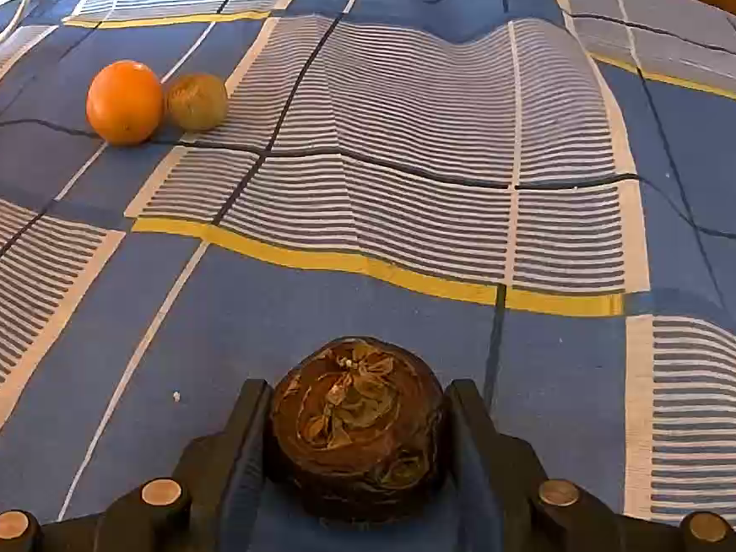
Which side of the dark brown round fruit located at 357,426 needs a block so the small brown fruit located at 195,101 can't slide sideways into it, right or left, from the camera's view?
Left.
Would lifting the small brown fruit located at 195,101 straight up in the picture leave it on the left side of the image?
Yes.
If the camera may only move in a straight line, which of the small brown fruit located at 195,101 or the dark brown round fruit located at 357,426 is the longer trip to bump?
The small brown fruit.
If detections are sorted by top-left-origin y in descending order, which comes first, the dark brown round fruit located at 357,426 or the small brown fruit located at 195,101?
The dark brown round fruit.
